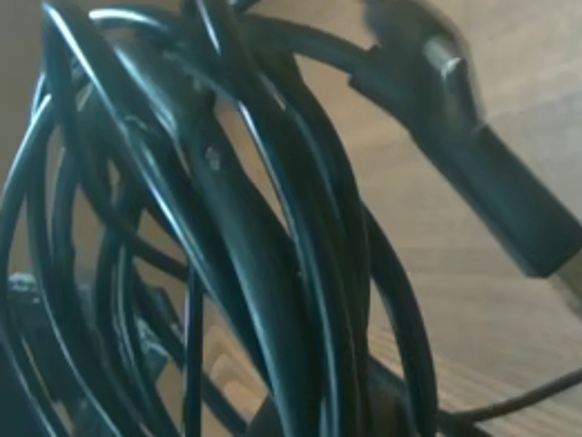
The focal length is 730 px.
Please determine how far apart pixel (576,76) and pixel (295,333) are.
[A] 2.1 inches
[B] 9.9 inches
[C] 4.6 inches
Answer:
B
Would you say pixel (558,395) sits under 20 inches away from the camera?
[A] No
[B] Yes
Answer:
B
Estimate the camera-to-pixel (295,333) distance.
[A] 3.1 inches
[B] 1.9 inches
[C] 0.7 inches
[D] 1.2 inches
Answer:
A
